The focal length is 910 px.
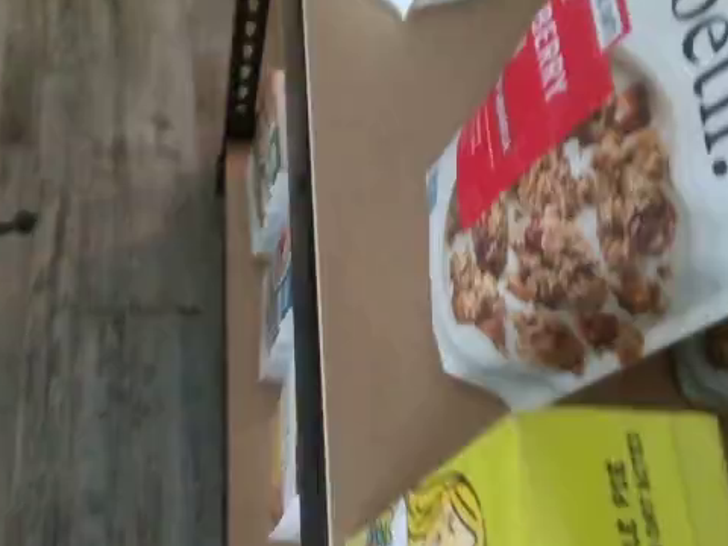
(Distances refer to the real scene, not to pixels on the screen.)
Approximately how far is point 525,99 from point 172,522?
82.8 cm

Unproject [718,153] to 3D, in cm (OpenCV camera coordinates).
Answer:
(9.1, -3.0, 23.7)

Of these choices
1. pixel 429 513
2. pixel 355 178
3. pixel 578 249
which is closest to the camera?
pixel 429 513

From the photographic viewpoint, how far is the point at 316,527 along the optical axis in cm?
35.2

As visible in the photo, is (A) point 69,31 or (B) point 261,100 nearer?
(B) point 261,100

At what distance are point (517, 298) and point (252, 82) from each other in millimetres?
828

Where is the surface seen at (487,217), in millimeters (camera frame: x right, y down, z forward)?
(43, -19, 321)

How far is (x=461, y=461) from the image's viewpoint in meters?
0.22

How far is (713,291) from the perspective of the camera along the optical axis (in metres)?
0.24

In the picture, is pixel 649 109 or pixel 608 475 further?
pixel 649 109

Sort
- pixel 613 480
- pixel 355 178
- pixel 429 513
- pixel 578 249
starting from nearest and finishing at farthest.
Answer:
pixel 613 480 < pixel 429 513 < pixel 578 249 < pixel 355 178

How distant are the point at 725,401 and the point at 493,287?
0.385ft

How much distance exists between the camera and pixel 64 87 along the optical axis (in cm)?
126.5

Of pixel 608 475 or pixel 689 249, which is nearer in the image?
pixel 608 475

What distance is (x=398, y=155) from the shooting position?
402mm

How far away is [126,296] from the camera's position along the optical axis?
3.721ft

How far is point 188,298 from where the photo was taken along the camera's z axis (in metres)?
1.15

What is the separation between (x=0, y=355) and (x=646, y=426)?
1.00 metres

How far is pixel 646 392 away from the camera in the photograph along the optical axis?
37.6 cm

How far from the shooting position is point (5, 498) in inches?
39.23

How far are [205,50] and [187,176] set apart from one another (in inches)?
8.62

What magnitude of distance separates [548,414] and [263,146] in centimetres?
85.1

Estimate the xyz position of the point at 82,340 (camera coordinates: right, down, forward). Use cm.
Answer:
(-33.5, 8.1, 109.6)
